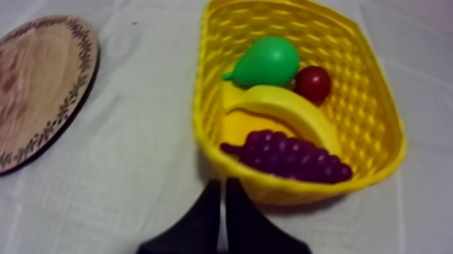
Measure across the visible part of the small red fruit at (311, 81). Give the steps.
Physical size ≈ 4.5 cm
Edge pixels: (298, 73), (330, 93)
Size in pixels = √((330 − 298)² + (93 − 73)²) = 38 px
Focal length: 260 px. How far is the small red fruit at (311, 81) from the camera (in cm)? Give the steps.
Depth = focal length × physical size / size in pixels = 260 × 4.5 / 38 = 30.8 cm
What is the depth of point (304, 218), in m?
0.249
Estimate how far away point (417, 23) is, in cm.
48.5
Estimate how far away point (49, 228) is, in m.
0.211
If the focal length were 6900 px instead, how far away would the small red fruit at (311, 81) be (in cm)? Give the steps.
Depth = focal length × physical size / size in pixels = 6900 × 4.5 / 38 = 817.1 cm
